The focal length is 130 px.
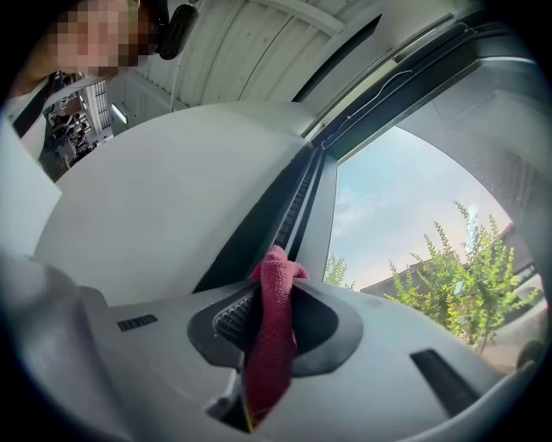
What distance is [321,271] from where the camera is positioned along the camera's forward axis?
16.0 centimetres

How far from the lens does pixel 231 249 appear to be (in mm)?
148

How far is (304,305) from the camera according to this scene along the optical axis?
7.9 cm

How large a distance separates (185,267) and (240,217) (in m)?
0.091

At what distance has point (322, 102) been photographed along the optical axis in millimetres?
767

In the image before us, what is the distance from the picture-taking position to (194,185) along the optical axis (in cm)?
15.4

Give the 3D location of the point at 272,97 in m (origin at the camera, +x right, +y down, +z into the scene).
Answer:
(-0.080, -1.186, 1.027)

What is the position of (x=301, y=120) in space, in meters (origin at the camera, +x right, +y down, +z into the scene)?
(0.105, -0.473, 0.554)

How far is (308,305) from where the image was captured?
0.248ft

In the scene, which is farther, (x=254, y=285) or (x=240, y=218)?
(x=240, y=218)

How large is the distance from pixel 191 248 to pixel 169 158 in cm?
13.2

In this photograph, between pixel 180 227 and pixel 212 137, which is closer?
pixel 180 227

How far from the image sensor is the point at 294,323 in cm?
8.7

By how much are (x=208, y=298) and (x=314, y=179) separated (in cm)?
25.1

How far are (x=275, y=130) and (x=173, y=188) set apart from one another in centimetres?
32.7

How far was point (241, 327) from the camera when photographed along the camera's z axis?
7.1 cm

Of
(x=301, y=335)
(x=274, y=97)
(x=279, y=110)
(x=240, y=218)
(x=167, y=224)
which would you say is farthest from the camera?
(x=274, y=97)

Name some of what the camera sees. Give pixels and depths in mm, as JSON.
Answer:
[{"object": "cloth", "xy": [271, 321], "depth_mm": 82}]
